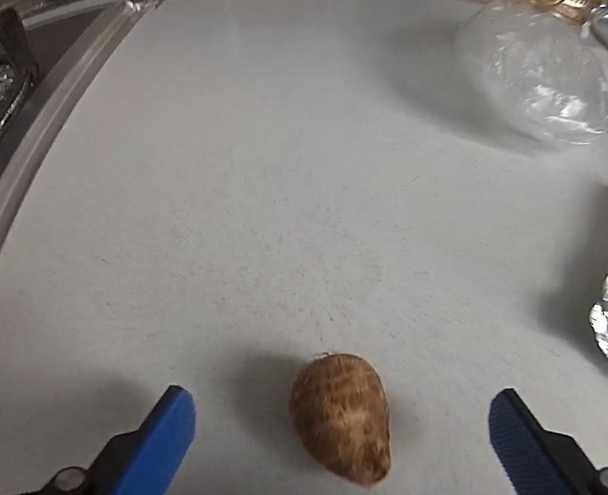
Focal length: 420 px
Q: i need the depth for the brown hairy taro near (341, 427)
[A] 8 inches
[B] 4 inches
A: B
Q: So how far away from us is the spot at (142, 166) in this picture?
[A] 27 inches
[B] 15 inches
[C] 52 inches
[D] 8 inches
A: D
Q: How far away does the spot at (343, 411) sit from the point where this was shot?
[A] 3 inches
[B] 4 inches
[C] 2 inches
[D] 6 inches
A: B
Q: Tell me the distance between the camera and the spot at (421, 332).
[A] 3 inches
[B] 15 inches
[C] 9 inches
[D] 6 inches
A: D
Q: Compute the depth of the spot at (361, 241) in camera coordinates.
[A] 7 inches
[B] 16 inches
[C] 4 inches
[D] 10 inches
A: A
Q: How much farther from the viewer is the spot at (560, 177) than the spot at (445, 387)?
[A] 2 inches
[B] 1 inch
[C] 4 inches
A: A
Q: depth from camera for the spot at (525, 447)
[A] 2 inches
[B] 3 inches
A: B
